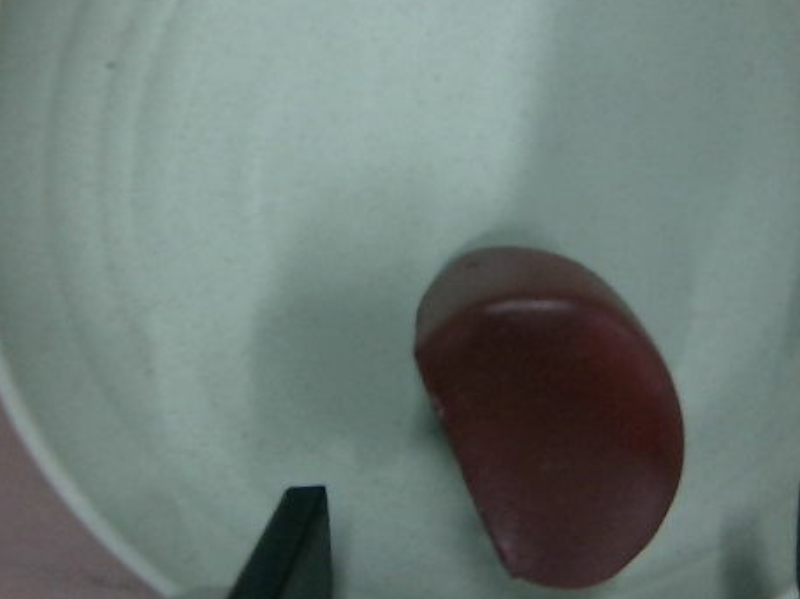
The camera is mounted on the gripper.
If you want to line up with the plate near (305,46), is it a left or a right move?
left
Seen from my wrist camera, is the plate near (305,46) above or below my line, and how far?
up 3.6 inches
